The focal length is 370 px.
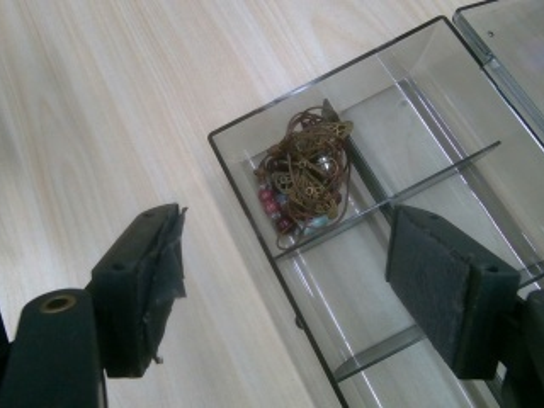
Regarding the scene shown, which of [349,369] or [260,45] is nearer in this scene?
[349,369]

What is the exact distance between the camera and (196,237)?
7.99 inches

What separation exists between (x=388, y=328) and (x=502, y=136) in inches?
4.63

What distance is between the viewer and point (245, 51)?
0.742 feet

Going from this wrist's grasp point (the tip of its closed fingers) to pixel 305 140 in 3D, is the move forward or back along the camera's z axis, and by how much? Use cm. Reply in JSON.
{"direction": "forward", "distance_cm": 7.2}

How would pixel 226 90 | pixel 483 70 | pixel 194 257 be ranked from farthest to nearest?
pixel 226 90 > pixel 194 257 > pixel 483 70

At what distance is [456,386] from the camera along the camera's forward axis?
176 mm

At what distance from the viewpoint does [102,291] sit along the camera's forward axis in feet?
0.217

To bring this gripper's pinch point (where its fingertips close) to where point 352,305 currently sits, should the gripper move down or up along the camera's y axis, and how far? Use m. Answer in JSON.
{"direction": "down", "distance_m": 0.045}

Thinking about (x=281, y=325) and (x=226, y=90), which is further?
(x=226, y=90)

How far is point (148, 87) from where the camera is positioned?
0.226 meters

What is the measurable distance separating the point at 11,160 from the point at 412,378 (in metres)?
0.259

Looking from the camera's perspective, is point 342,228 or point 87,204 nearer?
point 342,228

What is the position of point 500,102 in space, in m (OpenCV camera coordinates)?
(0.123, -0.055, 0.205)

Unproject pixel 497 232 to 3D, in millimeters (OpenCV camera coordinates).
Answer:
(113, 14, 191)

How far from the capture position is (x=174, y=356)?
19.0cm

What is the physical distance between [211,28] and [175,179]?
0.332 ft

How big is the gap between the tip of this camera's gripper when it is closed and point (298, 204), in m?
0.075

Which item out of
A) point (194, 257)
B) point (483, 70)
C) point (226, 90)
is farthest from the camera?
point (226, 90)

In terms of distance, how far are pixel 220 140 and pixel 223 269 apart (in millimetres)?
70

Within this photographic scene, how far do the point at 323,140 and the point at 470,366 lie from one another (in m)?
0.125

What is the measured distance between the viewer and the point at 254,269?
0.197 m

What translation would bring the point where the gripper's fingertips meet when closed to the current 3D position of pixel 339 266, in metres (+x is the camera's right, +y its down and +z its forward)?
(0.032, 0.026, 0.081)

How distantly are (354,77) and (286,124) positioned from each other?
0.040 meters

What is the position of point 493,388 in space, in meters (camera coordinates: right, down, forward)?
(0.100, 0.083, 0.171)

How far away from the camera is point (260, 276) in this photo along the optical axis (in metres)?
0.196

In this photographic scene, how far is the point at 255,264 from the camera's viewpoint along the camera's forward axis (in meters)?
0.197
